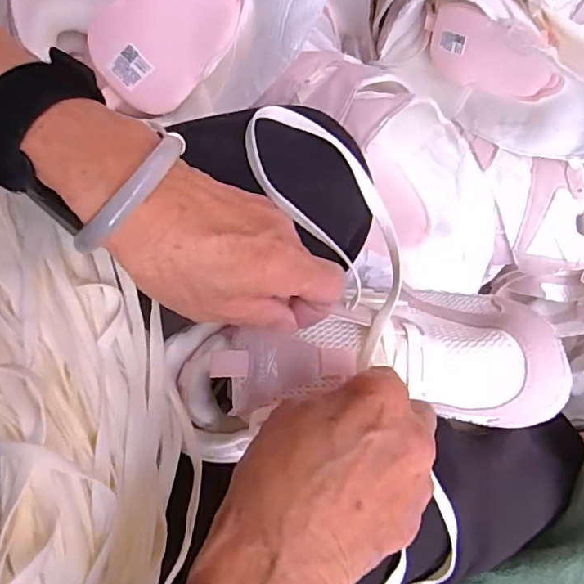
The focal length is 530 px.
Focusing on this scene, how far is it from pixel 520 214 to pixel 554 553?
29.6 centimetres

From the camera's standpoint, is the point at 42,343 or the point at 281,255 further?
the point at 42,343

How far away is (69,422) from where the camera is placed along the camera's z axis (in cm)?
27.8

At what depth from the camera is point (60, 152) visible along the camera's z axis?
20.5 centimetres

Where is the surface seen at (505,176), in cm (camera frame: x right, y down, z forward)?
(20.6, -11.3, 50.7)

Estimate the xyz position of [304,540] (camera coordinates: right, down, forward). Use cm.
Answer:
(0.4, 8.6, 19.1)

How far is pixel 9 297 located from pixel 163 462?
0.124 metres

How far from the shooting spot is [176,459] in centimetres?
31.6

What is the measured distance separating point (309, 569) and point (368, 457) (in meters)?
0.044

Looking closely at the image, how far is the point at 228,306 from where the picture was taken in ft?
0.809

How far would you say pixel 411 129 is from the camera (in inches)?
18.38

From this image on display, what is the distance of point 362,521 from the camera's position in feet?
0.667

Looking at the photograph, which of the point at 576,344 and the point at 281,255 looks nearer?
the point at 281,255

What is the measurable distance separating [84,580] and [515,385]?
24.3 cm

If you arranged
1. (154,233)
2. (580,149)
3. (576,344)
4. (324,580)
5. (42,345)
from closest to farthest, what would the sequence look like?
(324,580) < (154,233) < (42,345) < (580,149) < (576,344)

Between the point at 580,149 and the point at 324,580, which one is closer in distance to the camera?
the point at 324,580

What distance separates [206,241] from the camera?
225mm

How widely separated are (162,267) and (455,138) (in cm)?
33.6

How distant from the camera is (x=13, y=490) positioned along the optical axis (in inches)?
10.04

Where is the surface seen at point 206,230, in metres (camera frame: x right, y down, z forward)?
(-0.037, -0.027, 0.226)

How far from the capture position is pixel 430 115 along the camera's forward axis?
452mm

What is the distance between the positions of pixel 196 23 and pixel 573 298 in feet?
1.708

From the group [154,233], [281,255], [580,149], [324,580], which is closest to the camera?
[324,580]
